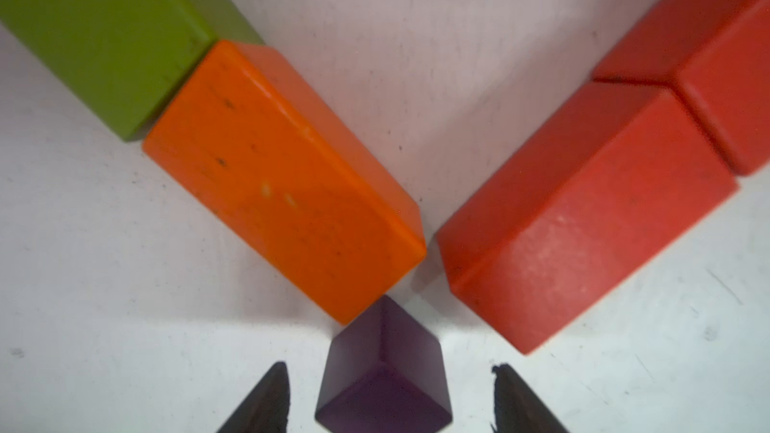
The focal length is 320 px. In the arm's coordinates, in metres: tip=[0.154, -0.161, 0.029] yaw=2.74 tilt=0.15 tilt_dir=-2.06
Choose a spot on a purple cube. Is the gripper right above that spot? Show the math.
Purple cube: pixel (383, 401)
Where the gripper would land: (387, 381)
Error right in the image ≈ -0.001 m
Error up in the image ≈ 0.003 m
Image right, in the arm's axes = (cos(yaw), sin(yaw)) = (cos(2.74), sin(2.74)) = (-0.920, 0.391)
Image up, in the arm's axes = (-sin(yaw), cos(yaw)) = (-0.391, -0.920)
Move = error right · image right + error up · image up = -0.001 · (-0.920, 0.391) + 0.003 · (-0.391, -0.920) = (0.000, -0.003) m
Goal = tip + move = (0.154, -0.161) + (0.000, -0.003) = (0.154, -0.164) m
Distance to move = √(0.000² + (-0.003)²) = 0.003 m
Lined up (within 0.02 m)? 0.003 < 0.02, so yes
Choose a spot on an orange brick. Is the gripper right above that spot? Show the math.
Orange brick: pixel (248, 138)
Where the gripper would land: (387, 381)
Error right in the image ≈ -0.028 m
Error up in the image ≈ 0.069 m
Image right, in the arm's axes = (cos(yaw), sin(yaw)) = (cos(2.74), sin(2.74)) = (-0.920, 0.391)
Image up, in the arm's axes = (-sin(yaw), cos(yaw)) = (-0.391, -0.920)
Move = error right · image right + error up · image up = -0.028 · (-0.920, 0.391) + 0.069 · (-0.391, -0.920) = (-0.001, -0.074) m
Goal = tip + move = (0.154, -0.161) + (-0.001, -0.074) = (0.153, -0.235) m
Distance to move = √((-0.001)² + (-0.074)²) = 0.074 m
Lined up (within 0.02 m)? 0.074 ≥ 0.02, so no
